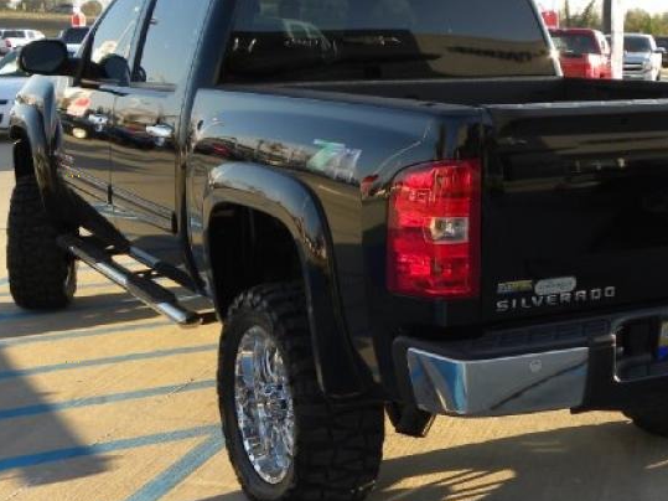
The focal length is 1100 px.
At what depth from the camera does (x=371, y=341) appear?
324 cm

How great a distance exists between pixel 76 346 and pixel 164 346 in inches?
19.0

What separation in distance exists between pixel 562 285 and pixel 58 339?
3958mm

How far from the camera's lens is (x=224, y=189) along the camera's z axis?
3950mm

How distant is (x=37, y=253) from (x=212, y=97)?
9.64 feet

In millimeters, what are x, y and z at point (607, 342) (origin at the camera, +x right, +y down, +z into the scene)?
(783, 266, 3088)

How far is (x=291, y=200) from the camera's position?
351 cm

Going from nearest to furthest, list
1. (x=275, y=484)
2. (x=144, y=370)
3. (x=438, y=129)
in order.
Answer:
(x=438, y=129) < (x=275, y=484) < (x=144, y=370)

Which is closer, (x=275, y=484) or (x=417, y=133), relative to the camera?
(x=417, y=133)

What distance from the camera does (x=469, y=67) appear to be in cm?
507

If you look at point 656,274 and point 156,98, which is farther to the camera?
point 156,98

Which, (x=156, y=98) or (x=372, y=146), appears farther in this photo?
(x=156, y=98)

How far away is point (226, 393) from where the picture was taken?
13.6ft

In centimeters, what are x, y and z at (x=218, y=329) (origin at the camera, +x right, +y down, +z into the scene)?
(-67, 46, 652)

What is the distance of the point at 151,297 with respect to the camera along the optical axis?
5023 millimetres

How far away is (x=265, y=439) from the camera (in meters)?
4.01

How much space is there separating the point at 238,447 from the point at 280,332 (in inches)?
24.9

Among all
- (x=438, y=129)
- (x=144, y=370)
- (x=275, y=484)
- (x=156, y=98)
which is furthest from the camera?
(x=144, y=370)

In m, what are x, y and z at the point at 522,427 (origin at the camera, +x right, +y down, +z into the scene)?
(0.83, 0.78, 4.81)

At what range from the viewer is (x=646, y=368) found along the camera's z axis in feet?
10.7

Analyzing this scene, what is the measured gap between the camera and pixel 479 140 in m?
2.95

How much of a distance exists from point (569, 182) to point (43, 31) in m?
77.3

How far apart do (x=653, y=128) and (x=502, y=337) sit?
2.57 feet
